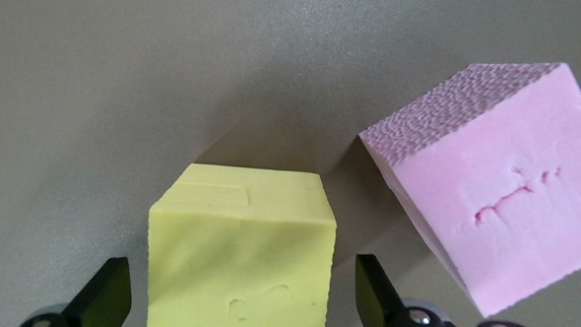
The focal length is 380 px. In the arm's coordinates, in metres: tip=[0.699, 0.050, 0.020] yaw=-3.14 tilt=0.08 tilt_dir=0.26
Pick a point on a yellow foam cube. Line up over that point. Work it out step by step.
Yellow foam cube: at (242, 237)
Where the gripper would land: (243, 262)
Error right in the picture ~ 0.005 m
Error up in the picture ~ 0.028 m
Picture right, in the arm's axes = (cos(yaw), sin(yaw)) = (cos(-3.14), sin(-3.14)) = (-1.000, -0.002)
Picture up, in the arm's axes = (-sin(yaw), cos(yaw)) = (0.002, -1.000)
Move = error right * picture right + error up * picture up = 0.005 * (-1.000, -0.002) + 0.028 * (0.002, -1.000) = (-0.005, -0.028) m
Goal = tip + move = (0.699, 0.050) + (-0.005, -0.028) = (0.694, 0.022) m
Distance to move = sqrt((-0.005)**2 + (-0.028)**2) = 0.028 m
Lined up before moving (within 0.02 m)? 0.028 >= 0.02, so no
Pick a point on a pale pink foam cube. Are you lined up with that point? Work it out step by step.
Pale pink foam cube: at (479, 159)
Where the gripper would land: (243, 262)
Error right in the picture ~ 0.079 m
Error up in the picture ~ 0.054 m
Picture right, in the arm's axes = (cos(yaw), sin(yaw)) = (cos(-3.14), sin(-3.14)) = (-1.000, -0.002)
Picture up, in the arm's axes = (-sin(yaw), cos(yaw)) = (0.002, -1.000)
Move = error right * picture right + error up * picture up = 0.079 * (-1.000, -0.002) + 0.054 * (0.002, -1.000) = (-0.079, -0.054) m
Goal = tip + move = (0.699, 0.050) + (-0.079, -0.054) = (0.620, -0.004) m
Distance to move = sqrt((-0.079)**2 + (-0.054)**2) = 0.096 m
Lined up (within 0.02 m)? 0.096 >= 0.02, so no
